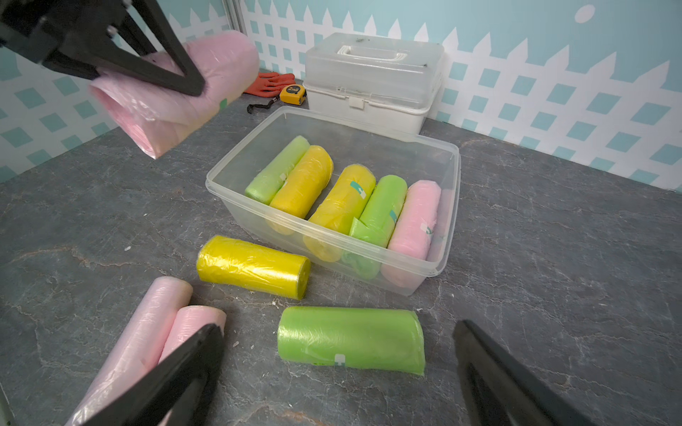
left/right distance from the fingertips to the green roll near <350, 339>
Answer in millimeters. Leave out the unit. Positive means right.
+13
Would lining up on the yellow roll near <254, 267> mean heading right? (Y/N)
N
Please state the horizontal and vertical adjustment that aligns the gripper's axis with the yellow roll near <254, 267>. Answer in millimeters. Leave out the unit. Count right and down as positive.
(-95, +93)
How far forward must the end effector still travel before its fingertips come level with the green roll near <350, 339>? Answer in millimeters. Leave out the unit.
91
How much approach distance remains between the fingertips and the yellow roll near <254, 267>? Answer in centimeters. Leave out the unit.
15.3
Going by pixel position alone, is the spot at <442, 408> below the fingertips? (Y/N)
Y
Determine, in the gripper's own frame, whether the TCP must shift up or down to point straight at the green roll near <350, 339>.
down
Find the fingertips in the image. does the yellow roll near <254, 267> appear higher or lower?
higher
